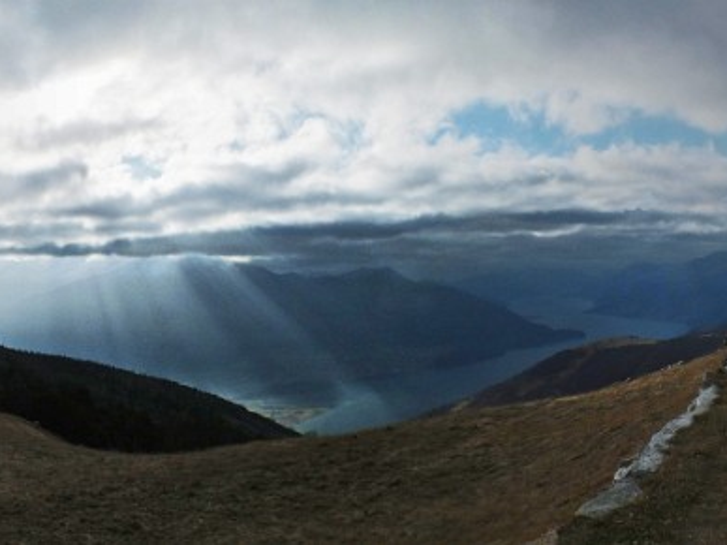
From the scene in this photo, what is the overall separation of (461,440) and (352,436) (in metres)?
3.13

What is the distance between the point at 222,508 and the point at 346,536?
3.78 meters

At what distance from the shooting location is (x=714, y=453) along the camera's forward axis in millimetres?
17814

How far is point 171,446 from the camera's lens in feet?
185

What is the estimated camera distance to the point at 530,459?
2367 centimetres

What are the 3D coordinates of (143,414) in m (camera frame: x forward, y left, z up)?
(62.92, 13.16, -8.53)

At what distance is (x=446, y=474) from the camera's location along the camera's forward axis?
23883mm

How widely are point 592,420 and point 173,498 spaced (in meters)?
9.18

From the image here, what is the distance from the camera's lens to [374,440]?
28.0m

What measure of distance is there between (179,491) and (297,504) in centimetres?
343

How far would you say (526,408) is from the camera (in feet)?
101

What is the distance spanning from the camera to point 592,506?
1601 cm

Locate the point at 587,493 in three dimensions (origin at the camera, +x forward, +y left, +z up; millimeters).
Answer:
(18134, -3055, -3357)

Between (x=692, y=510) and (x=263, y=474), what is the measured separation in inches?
482

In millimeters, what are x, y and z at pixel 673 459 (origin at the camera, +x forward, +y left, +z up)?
(17715, -4100, -2710)

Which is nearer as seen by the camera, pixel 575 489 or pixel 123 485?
pixel 575 489

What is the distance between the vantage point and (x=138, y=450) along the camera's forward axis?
169 ft

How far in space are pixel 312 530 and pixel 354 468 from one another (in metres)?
4.39

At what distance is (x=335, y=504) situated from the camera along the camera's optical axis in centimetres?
2279
